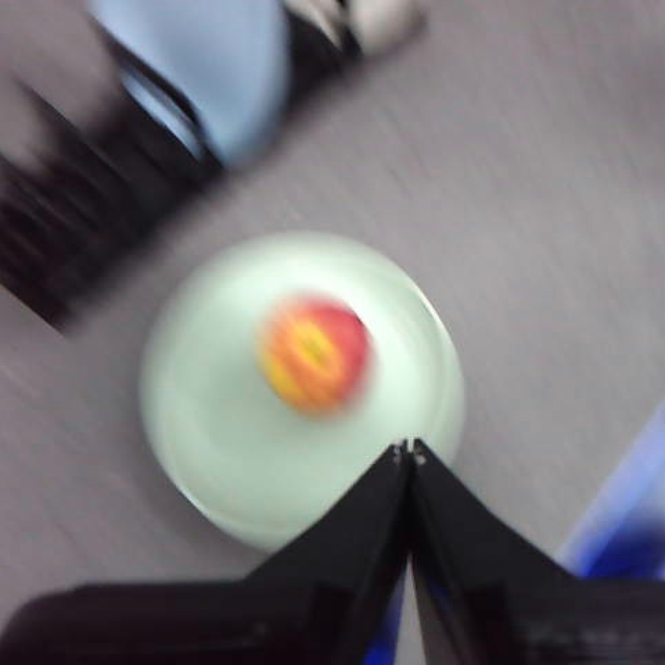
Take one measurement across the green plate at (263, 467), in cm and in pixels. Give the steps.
Actual span ~ 20.6 cm
Edge pixels: (154, 448), (432, 309)
Apparent span = sqrt((432 - 154)**2 + (448 - 309)**2) = 311 px
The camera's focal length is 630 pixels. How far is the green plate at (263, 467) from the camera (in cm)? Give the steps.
Distance from the camera = focal length * actual span / apparent span = 630 * 20.6 / 311 = 41.7 cm
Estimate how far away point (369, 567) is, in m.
0.083
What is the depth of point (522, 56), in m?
0.563
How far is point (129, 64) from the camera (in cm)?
48.0
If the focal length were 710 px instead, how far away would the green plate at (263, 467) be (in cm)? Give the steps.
Distance from the camera = focal length * actual span / apparent span = 710 * 20.6 / 311 = 47.0 cm
